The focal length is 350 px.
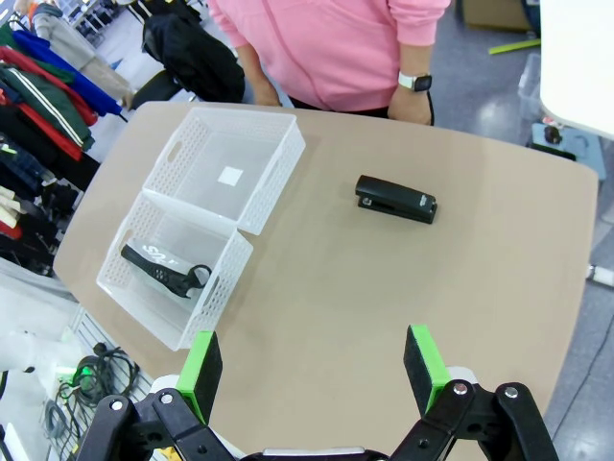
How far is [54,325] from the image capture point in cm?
165.7

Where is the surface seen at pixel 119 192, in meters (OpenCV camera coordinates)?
(-0.501, -0.119, 0.829)

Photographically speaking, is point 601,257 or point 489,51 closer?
point 601,257

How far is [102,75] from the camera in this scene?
2.177 metres

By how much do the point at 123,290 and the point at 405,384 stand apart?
22.26 inches

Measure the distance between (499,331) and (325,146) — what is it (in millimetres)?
417

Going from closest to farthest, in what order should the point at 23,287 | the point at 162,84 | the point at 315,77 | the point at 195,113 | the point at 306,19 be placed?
the point at 306,19 → the point at 315,77 → the point at 195,113 → the point at 23,287 → the point at 162,84

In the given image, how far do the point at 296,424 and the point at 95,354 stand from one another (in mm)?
714

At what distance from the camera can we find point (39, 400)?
0.762m

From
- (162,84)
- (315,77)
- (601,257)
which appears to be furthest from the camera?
(162,84)

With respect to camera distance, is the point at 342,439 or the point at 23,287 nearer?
the point at 342,439

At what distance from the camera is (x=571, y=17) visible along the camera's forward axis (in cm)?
51.1

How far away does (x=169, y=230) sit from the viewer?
68.3 cm

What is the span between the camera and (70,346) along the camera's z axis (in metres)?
0.845

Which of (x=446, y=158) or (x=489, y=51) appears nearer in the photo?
(x=446, y=158)

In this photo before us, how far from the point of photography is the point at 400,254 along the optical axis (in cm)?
48.2

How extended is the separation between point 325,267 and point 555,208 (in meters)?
0.357

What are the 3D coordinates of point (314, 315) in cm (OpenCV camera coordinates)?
(0.9, 11.3, 49.7)

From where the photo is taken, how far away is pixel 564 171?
419 mm

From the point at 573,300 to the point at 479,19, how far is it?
6.704ft

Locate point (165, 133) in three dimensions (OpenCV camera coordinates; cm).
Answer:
(-37.6, -27.2, 84.2)

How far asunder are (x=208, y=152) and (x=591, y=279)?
143.5 centimetres

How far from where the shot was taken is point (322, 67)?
1.957ft
